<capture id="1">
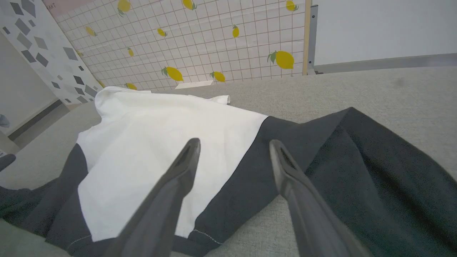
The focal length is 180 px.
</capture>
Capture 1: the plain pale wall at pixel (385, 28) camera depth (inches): 30.0
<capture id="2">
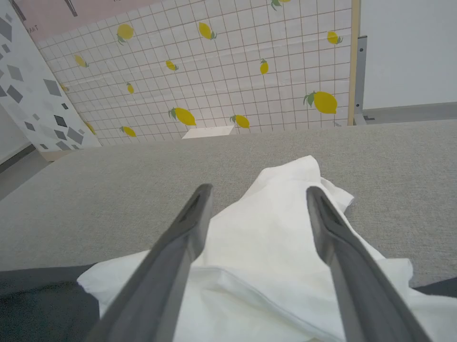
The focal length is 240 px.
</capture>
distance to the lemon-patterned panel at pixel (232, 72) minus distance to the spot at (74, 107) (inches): -13.2
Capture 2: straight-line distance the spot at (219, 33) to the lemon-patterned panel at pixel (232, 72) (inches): 5.1
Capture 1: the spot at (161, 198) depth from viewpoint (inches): 2.6
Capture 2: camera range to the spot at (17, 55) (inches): 42.3
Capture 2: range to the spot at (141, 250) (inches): 10.4
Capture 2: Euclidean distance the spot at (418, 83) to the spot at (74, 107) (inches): 59.2
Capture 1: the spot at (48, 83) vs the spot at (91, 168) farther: spot at (48, 83)
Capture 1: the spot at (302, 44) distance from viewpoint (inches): 28.7
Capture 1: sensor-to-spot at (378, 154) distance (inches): 5.9
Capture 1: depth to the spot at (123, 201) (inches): 7.8
